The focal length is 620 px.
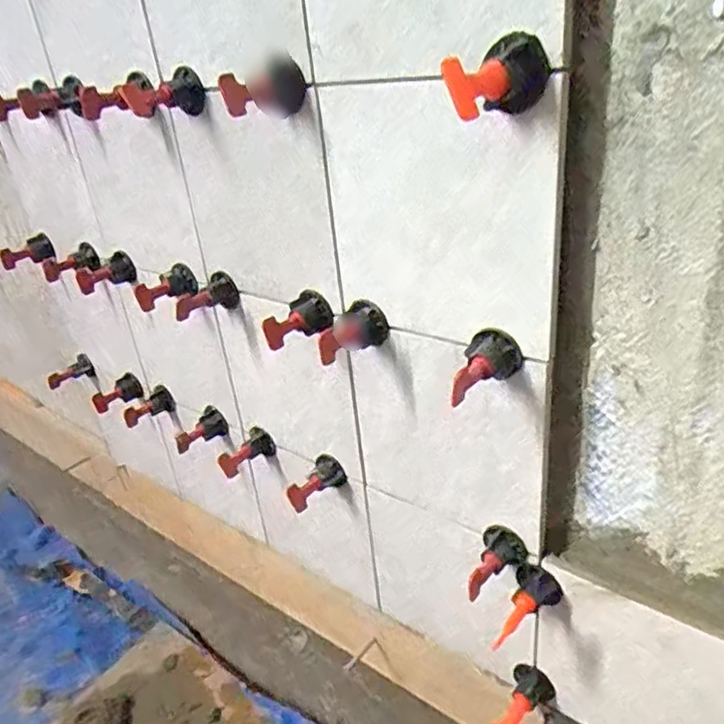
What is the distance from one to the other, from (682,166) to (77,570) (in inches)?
47.91

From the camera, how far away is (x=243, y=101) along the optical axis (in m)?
0.351

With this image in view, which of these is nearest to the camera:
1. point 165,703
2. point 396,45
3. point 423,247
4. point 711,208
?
point 711,208

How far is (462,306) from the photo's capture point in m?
0.366

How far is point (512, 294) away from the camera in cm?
34.3

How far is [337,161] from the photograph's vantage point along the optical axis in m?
0.373

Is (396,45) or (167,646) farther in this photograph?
(167,646)

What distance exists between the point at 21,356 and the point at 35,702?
570 mm

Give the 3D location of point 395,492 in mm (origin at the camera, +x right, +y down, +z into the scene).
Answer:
(27, 103, 488)

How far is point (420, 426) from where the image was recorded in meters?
0.441

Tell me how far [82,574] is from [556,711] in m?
0.965

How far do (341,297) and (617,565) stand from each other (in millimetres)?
256

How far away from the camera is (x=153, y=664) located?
3.169 ft

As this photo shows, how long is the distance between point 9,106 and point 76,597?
0.892 metres

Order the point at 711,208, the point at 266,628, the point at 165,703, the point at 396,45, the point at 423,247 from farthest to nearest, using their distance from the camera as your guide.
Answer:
1. the point at 165,703
2. the point at 266,628
3. the point at 423,247
4. the point at 396,45
5. the point at 711,208

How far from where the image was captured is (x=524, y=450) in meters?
0.387

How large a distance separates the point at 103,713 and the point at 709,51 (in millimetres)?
1044

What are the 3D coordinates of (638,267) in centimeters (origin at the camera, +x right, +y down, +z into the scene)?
(14.1, -4.8, 31.3)

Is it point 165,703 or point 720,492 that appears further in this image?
point 165,703

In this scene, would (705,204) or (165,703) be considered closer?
(705,204)

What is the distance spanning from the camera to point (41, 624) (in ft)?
3.526

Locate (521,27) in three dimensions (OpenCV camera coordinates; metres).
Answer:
(0.071, -0.149, 0.275)

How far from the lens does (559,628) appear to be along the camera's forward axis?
1.439ft
